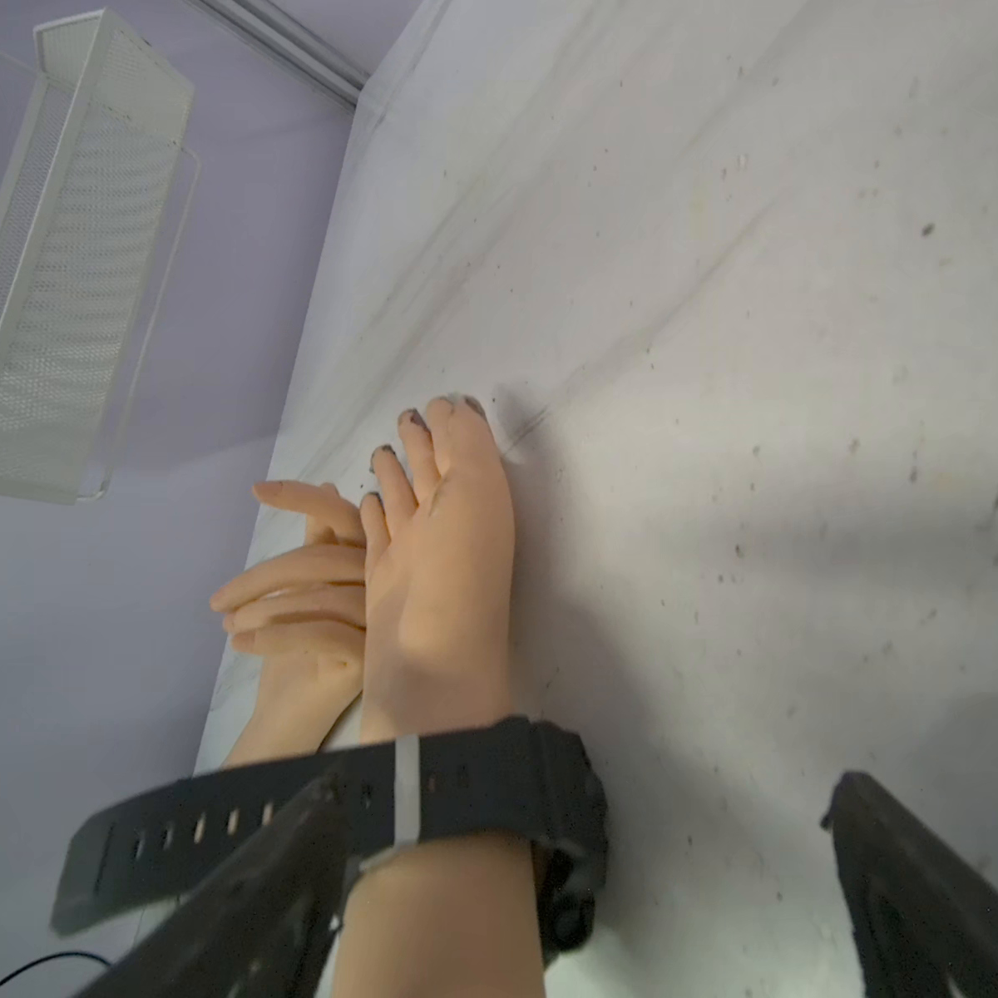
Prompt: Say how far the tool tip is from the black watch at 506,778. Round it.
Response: 0.04 metres

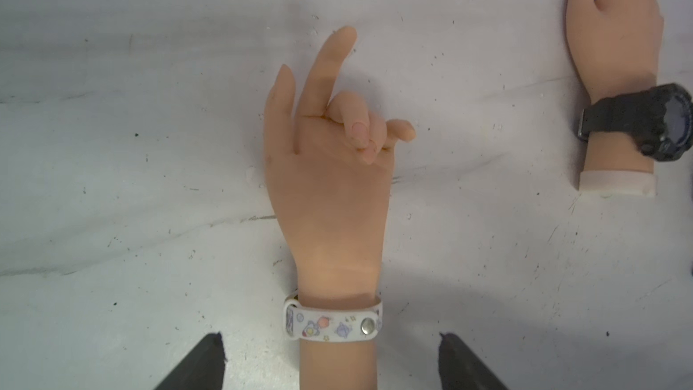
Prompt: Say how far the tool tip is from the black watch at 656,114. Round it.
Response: 0.28 metres

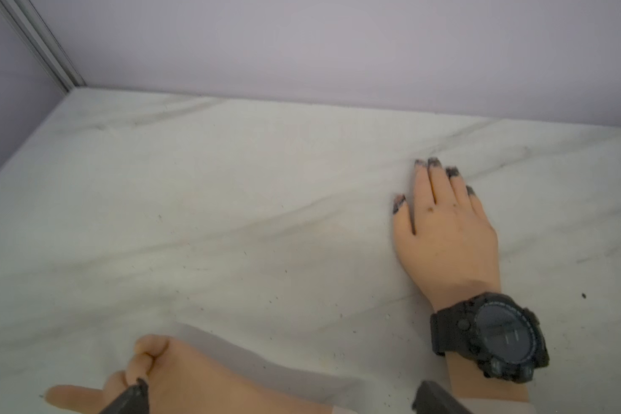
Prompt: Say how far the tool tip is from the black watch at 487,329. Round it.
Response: 0.17 metres

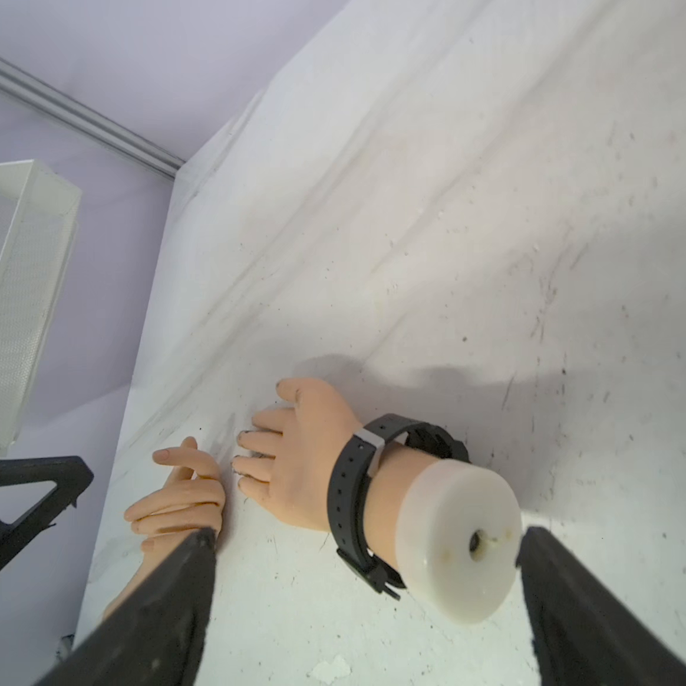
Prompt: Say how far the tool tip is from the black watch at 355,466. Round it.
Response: 0.08 metres

